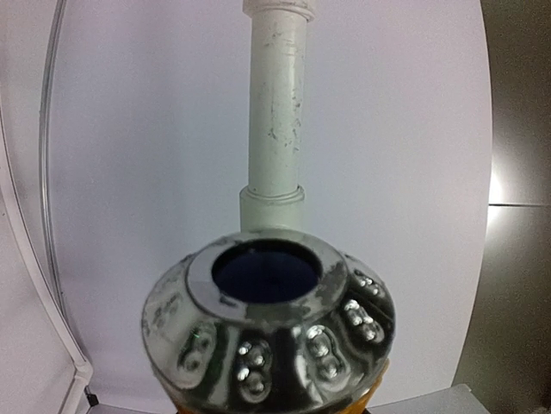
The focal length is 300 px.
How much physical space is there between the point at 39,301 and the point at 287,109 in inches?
20.99

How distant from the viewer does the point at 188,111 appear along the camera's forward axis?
0.474 metres

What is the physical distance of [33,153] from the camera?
392 mm

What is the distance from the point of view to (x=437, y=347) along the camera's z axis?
58.9 centimetres

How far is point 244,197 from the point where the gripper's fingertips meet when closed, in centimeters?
8.3

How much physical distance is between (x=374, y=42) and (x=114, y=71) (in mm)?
487

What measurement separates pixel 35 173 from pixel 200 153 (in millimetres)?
304

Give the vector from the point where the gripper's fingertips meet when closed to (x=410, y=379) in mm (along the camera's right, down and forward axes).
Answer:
(349, 377, 503)

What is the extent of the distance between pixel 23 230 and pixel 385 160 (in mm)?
640

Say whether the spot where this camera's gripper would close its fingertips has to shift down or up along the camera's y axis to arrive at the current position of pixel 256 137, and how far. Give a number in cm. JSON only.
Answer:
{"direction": "up", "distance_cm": 8.4}

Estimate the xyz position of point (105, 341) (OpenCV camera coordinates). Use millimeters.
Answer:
(-349, 286, 523)

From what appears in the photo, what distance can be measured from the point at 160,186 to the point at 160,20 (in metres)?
0.309

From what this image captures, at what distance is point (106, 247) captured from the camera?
1.625 ft

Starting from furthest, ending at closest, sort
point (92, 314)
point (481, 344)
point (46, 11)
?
point (481, 344) > point (92, 314) > point (46, 11)

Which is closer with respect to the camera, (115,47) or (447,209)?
(115,47)

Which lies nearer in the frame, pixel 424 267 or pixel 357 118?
pixel 357 118

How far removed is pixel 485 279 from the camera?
2.030ft

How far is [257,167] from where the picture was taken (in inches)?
5.64

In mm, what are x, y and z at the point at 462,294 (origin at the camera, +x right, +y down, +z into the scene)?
(453, 203, 573)

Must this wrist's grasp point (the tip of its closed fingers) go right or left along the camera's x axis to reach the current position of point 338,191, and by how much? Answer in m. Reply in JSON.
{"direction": "right", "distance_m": 0.121}

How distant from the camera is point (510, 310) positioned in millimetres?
650

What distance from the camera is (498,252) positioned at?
612mm

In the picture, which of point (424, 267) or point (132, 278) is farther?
point (424, 267)

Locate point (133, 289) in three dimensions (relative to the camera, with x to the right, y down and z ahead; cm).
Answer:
(-25.9, 15.5, 51.1)

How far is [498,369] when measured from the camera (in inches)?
27.06

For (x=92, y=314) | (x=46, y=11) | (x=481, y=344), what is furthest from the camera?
(x=481, y=344)

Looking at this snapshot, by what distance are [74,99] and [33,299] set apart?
0.368 meters
